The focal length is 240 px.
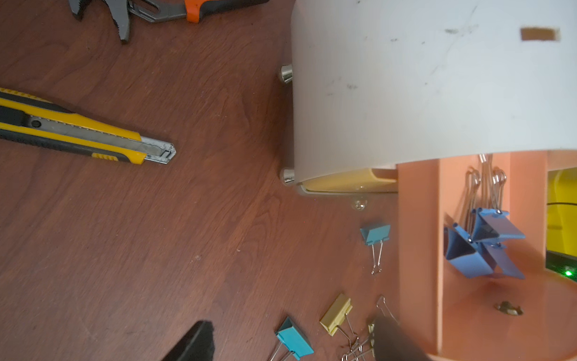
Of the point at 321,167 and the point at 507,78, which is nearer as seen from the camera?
the point at 507,78

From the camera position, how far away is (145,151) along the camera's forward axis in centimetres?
23.2

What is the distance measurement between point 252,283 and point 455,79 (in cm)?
26.9

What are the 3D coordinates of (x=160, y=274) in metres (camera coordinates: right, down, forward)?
(-0.130, 0.090, 0.243)

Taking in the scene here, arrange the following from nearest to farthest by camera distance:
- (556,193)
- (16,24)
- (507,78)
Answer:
(507,78), (16,24), (556,193)

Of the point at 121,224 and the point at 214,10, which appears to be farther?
the point at 214,10

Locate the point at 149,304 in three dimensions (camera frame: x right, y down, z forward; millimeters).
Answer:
(-138, 116, 236)

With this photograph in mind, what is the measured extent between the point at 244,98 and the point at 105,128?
145mm

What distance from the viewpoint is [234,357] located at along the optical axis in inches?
10.68

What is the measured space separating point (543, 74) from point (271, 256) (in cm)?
27.7

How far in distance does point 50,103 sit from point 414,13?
279 millimetres

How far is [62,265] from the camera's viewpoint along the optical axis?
20.8 centimetres

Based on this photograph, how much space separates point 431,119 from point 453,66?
1.12 inches

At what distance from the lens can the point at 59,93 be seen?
0.710 ft

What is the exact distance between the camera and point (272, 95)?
1.045ft

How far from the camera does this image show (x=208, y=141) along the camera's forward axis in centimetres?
27.5

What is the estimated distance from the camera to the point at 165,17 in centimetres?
25.5

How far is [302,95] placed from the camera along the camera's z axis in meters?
0.220

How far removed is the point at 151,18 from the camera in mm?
251

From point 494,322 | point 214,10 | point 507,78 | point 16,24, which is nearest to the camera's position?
point 507,78

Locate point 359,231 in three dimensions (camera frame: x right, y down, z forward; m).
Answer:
(0.114, 0.077, 0.377)

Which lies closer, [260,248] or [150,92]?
[150,92]

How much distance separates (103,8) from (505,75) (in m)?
0.325
